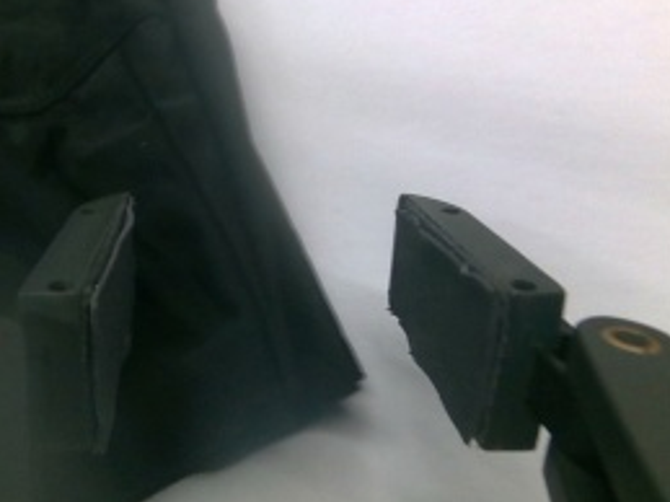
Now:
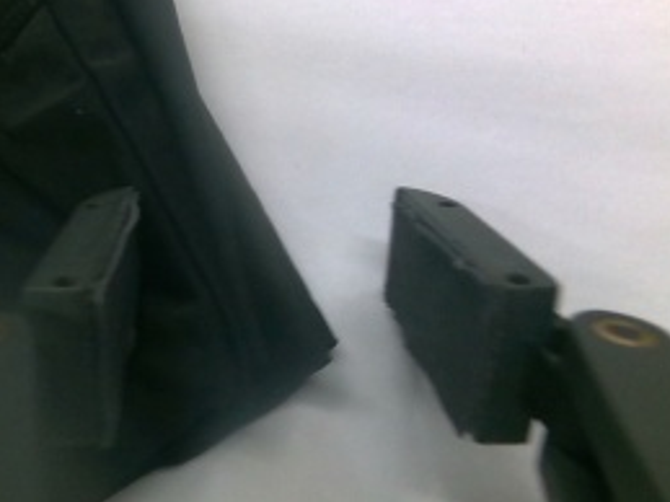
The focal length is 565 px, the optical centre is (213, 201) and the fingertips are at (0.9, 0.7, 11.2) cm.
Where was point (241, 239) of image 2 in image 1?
[284, 275]
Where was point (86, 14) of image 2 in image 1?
[154, 59]
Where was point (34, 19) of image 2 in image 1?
[107, 61]
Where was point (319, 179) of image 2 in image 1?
[359, 223]
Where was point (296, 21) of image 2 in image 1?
[345, 70]
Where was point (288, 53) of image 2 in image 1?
[336, 99]
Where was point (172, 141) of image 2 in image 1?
[224, 177]
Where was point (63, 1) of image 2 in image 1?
[133, 47]
